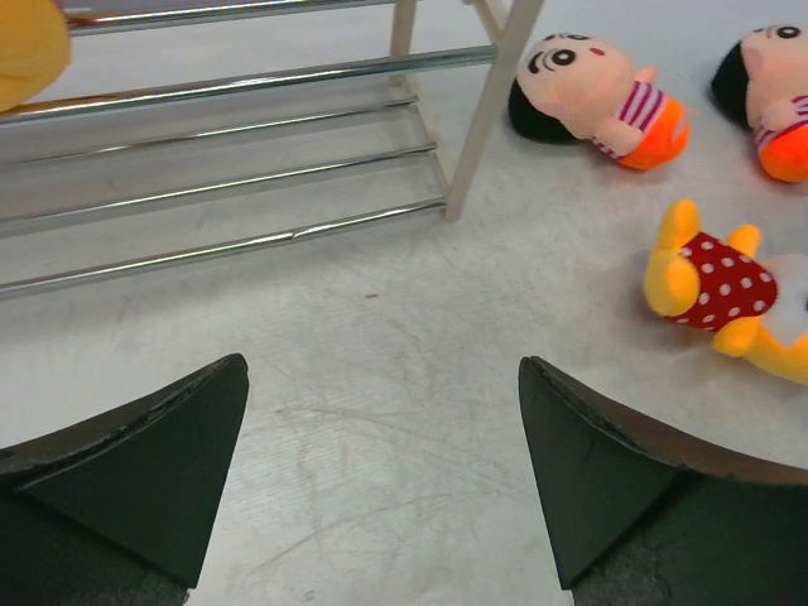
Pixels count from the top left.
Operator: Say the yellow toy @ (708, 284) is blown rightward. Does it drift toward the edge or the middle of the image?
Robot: the edge
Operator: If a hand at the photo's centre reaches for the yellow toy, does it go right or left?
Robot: right
